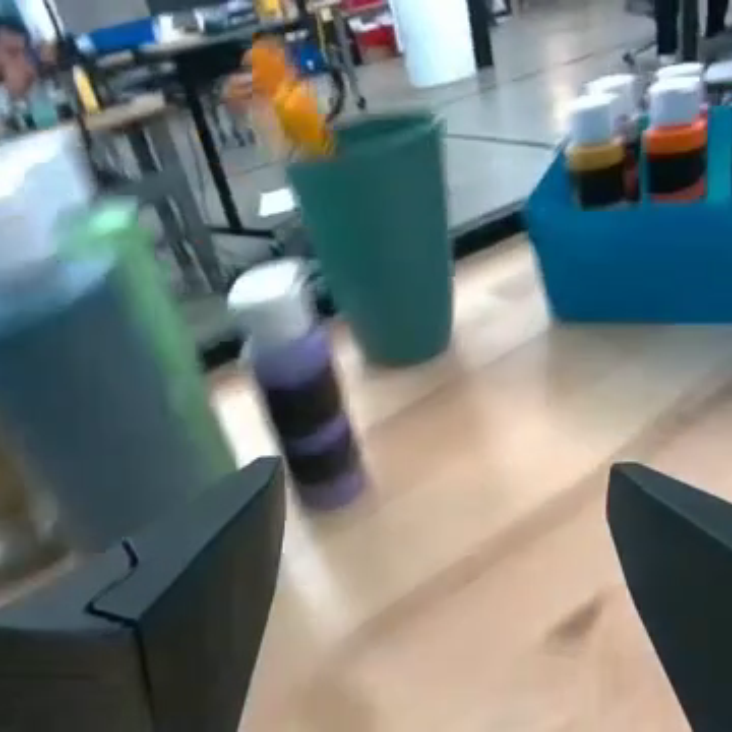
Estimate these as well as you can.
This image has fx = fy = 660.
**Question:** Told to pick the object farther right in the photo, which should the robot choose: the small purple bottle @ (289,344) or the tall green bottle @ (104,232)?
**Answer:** the small purple bottle

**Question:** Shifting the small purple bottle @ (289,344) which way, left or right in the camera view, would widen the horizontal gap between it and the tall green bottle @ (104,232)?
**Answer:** right

